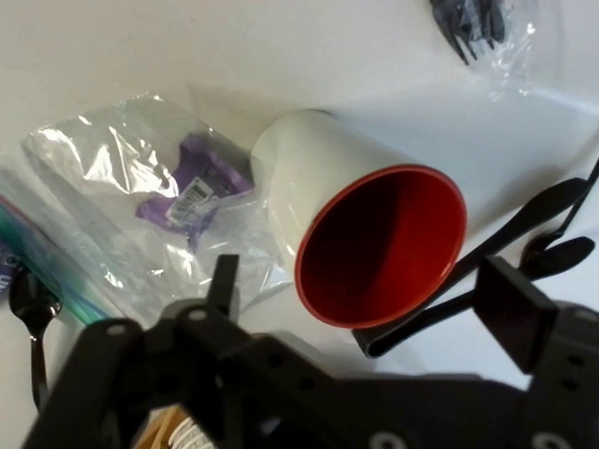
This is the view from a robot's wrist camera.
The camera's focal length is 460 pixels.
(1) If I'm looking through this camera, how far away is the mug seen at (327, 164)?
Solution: approximately 20.7cm
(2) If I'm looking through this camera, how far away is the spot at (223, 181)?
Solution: approximately 27.0cm
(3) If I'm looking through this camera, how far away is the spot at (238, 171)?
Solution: approximately 27.0cm
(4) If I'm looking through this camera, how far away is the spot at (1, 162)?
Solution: approximately 23.3cm
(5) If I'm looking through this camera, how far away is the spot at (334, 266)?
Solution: approximately 25.3cm
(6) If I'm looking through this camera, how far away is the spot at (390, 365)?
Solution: approximately 44.6cm
